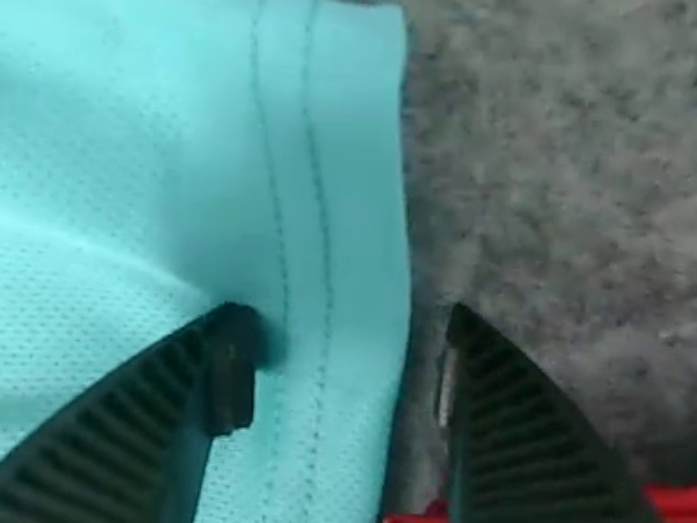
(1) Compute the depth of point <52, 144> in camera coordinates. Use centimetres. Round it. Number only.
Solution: 11
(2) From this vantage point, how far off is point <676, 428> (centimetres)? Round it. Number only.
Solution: 13
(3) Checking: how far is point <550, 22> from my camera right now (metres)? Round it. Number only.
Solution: 0.10
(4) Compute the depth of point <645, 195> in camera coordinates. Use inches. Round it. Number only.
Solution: 4
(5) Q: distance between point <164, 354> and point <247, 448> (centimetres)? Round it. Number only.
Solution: 2
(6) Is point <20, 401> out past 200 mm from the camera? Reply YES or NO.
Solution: NO
